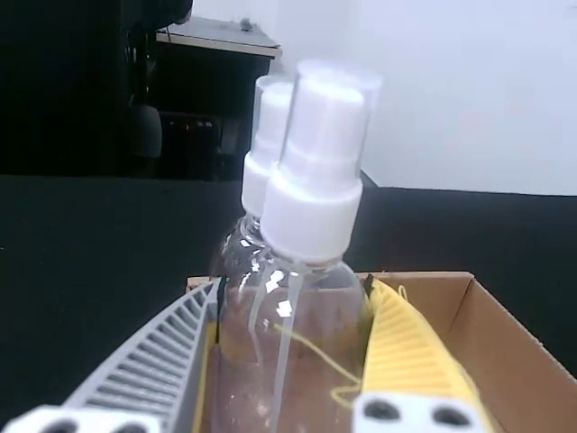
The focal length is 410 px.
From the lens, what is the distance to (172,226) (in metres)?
0.342

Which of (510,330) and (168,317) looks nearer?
(168,317)

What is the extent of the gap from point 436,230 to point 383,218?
0.176 ft

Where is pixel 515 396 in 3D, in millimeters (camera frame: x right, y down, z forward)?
(117, 91, 203)

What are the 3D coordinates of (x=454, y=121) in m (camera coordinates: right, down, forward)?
(0.410, -0.209, 0.955)

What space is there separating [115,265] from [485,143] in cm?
83.2

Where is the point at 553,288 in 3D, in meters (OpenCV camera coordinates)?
(0.237, 0.066, 0.355)

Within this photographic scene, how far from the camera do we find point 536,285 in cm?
35.4

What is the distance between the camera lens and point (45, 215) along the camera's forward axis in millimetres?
329

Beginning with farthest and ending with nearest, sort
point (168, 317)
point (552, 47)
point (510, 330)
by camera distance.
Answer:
1. point (552, 47)
2. point (510, 330)
3. point (168, 317)

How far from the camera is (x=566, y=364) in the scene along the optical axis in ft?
0.902

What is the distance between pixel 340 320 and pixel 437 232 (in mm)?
337

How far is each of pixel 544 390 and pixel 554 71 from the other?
741 mm

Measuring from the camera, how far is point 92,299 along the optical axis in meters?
0.256

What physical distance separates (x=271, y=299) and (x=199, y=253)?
22.1cm

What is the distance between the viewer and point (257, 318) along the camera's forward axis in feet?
0.343

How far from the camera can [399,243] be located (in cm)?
38.0

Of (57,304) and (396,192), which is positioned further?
(396,192)

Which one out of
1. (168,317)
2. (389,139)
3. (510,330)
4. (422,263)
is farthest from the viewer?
(389,139)

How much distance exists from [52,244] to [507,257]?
389mm

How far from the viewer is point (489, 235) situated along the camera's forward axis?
1.378 ft

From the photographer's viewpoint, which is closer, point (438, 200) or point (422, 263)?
point (422, 263)

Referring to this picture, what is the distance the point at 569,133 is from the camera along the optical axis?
0.717m
